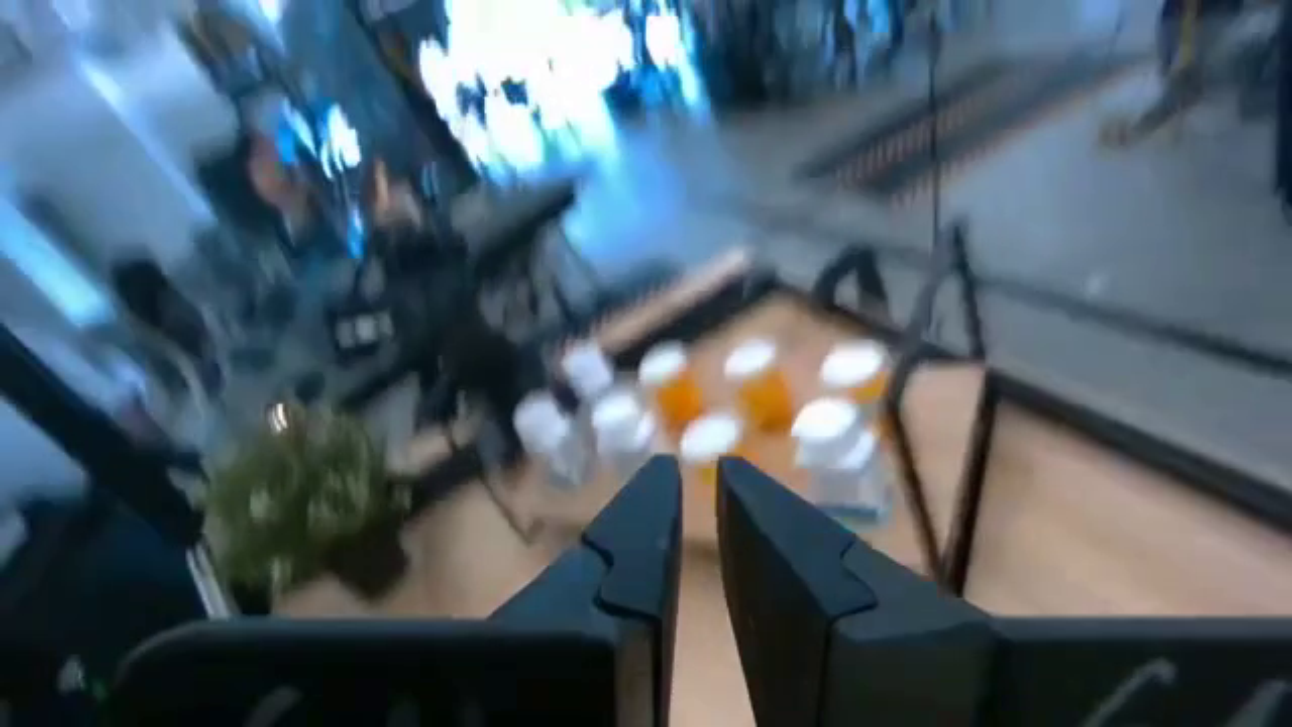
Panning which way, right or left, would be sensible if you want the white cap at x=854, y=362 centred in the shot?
right

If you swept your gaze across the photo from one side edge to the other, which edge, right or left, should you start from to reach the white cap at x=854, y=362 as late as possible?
left

